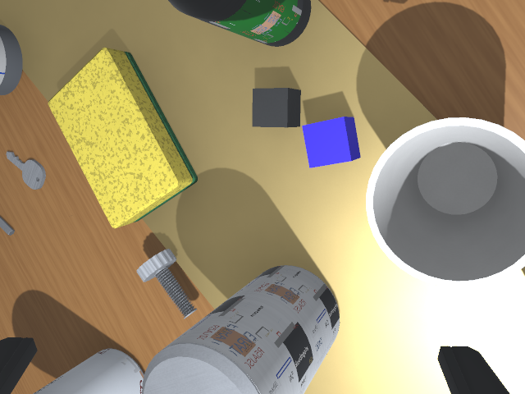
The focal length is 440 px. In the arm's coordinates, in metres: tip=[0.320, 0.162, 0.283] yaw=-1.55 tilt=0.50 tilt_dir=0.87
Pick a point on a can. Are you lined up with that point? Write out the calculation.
Can: pixel (253, 340)
Spot straight below the gripper: (376, 205)
Gap right in the picture: about -0.036 m
Gap up in the picture: about -0.048 m
Picture right, in the arm's axes = (cos(yaw), sin(yaw)) = (cos(-1.55), sin(-1.55)) = (0.021, -1.000)
Picture up, in the arm's axes = (-sin(yaw), cos(yaw)) = (1.000, 0.021)
Move = gap right * picture right + gap up * picture up = -0.036 * (0.021, -1.000) + (-0.048) * (1.000, 0.021) = (-0.049, 0.035) m
Target = tip + move = (0.320, 0.162) + (-0.049, 0.035) = (0.271, 0.197) m
Distance to move = sqrt((-0.049)^2 + 0.035^2) = 0.060 m
Lined up (within 0.02 m)? 0.060 >= 0.02, so no
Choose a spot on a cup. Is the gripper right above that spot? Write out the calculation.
Cup: pixel (451, 203)
Spot straight below the gripper: (376, 205)
Gap right in the picture: about 0.042 m
Gap up in the picture: about 0.005 m
Picture right, in the arm's axes = (cos(yaw), sin(yaw)) = (cos(-1.55), sin(-1.55)) = (0.021, -1.000)
Picture up, in the arm's axes = (-sin(yaw), cos(yaw)) = (1.000, 0.021)
Move = gap right * picture right + gap up * picture up = 0.042 * (0.021, -1.000) + 0.005 * (1.000, 0.021) = (0.006, -0.042) m
Target = tip + move = (0.320, 0.162) + (0.006, -0.042) = (0.326, 0.120) m
Distance to move = sqrt(0.006^2 + (-0.042)^2) = 0.042 m
Lined up (within 0.02 m)? 0.042 >= 0.02, so no
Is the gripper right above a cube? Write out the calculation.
Cube: pixel (331, 141)
Spot straight below the gripper: (376, 205)
Gap right in the picture: about -0.022 m
Gap up in the picture: about 0.038 m
Picture right, in the arm's axes = (cos(yaw), sin(yaw)) = (cos(-1.55), sin(-1.55)) = (0.021, -1.000)
Picture up, in the arm's axes = (-sin(yaw), cos(yaw)) = (1.000, 0.021)
Move = gap right * picture right + gap up * picture up = -0.022 * (0.021, -1.000) + 0.038 * (1.000, 0.021) = (0.038, 0.023) m
Target = tip + move = (0.320, 0.162) + (0.038, 0.023) = (0.358, 0.185) m
Distance to move = sqrt(0.038^2 + 0.023^2) = 0.044 m
Lined up (within 0.02 m)? 0.044 >= 0.02, so no
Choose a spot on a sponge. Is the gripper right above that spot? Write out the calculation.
Sponge: pixel (121, 138)
Spot straight below the gripper: (376, 205)
Gap right in the picture: about -0.170 m
Gap up in the picture: about 0.038 m
Picture right, in the arm's axes = (cos(yaw), sin(yaw)) = (cos(-1.55), sin(-1.55)) = (0.021, -1.000)
Picture up, in the arm's axes = (-sin(yaw), cos(yaw)) = (1.000, 0.021)
Move = gap right * picture right + gap up * picture up = -0.170 * (0.021, -1.000) + 0.038 * (1.000, 0.021) = (0.034, 0.171) m
Target = tip + move = (0.320, 0.162) + (0.034, 0.171) = (0.354, 0.333) m
Distance to move = sqrt(0.034^2 + 0.171^2) = 0.174 m
Lined up (within 0.02 m)? 0.174 >= 0.02, so no
